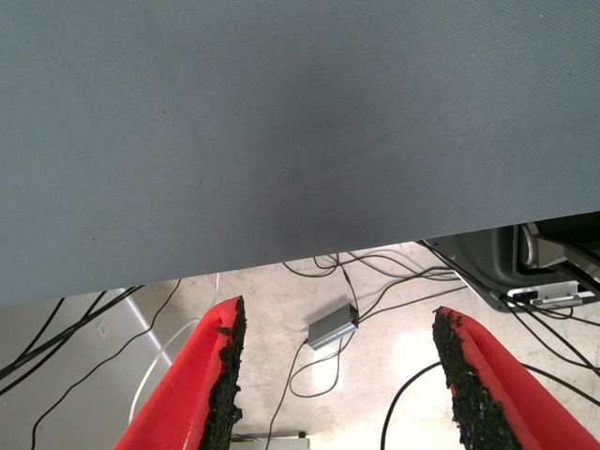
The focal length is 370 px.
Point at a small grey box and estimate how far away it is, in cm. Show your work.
Location: (340, 322)
Edges: (309, 338), (357, 314)
Size in pixels = sqrt((357 - 309)^2 + (338 - 314)^2) = 54 px
Physical size: about 23.0 cm
Distance = focal length * physical size / size in pixels = 370 * 23.0 / 54 = 157.6 cm
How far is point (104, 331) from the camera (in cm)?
95.0
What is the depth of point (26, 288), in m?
0.26
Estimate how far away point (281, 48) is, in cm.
17.4
